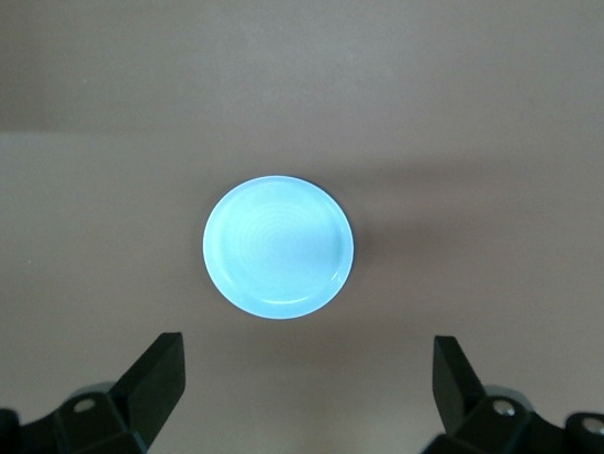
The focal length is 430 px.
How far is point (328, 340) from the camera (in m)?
0.563
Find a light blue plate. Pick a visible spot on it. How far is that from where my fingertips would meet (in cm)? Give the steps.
Where the fingertips would meet: at (313, 346), depth ≈ 16.4 cm
Light blue plate: at (278, 236), depth ≈ 53.3 cm
Ahead = object depth - fingertip depth = 53.3 - 16.4 = 36.9 cm
Right of the fingertips ≈ -6.8 cm
Down from the fingertips ≈ -0.4 cm
Distance = sqrt(ahead^2 + right^2 + down^2) = sqrt(36.9^2 + (-6.8)^2 + (-0.4)^2) = 37.5 cm
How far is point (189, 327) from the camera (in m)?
0.560
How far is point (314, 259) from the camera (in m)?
0.537
